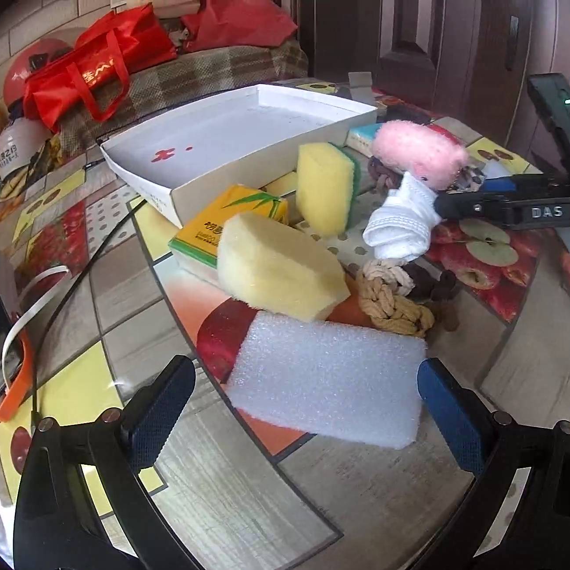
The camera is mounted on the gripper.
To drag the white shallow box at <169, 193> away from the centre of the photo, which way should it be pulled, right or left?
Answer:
Left
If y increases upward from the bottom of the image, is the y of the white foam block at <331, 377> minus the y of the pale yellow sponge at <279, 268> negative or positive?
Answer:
Negative
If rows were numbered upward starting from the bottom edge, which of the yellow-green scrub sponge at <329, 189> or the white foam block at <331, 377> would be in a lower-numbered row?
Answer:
The white foam block
